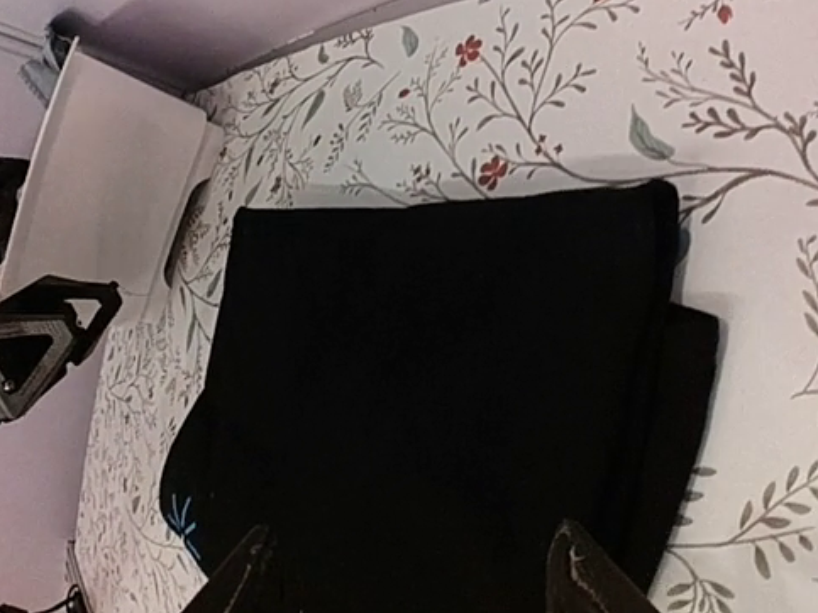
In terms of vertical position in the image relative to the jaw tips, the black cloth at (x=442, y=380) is further up.
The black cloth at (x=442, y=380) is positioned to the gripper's right.
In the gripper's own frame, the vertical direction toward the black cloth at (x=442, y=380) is down.
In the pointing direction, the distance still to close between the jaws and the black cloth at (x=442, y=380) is 11.6 cm.
